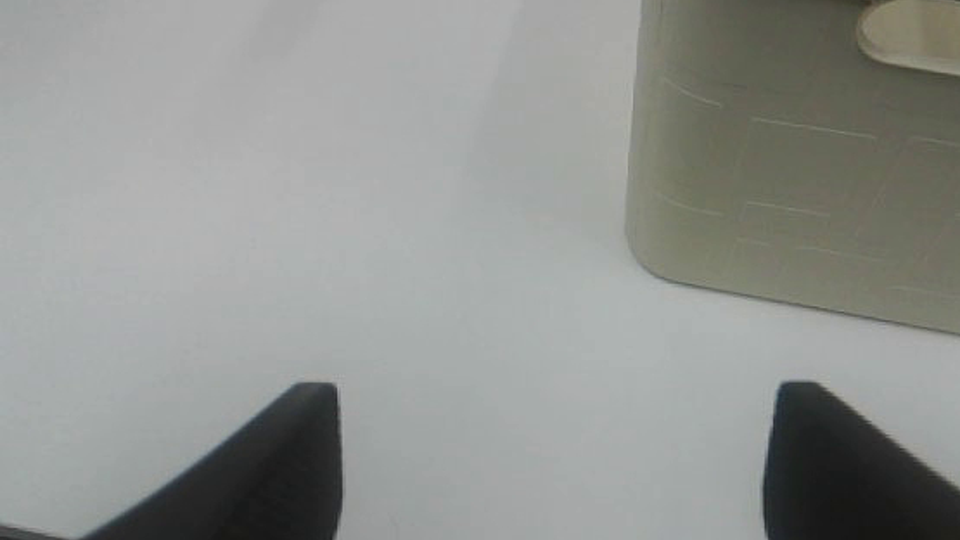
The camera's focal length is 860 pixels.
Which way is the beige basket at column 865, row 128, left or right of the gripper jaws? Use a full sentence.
Measured against the claw, the beige basket at column 865, row 128 lies right.

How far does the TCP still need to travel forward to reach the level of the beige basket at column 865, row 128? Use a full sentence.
The forward offset of the beige basket at column 865, row 128 from the gripper's fingertips along the tool axis is 18.9cm.

